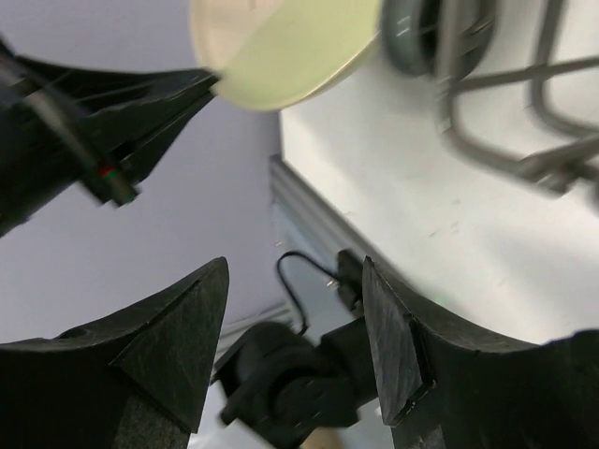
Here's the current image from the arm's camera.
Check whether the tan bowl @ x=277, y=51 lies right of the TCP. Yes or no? no
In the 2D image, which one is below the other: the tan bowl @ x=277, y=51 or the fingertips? the fingertips
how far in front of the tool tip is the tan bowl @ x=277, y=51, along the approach 0.117 m
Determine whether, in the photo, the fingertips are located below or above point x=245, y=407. above
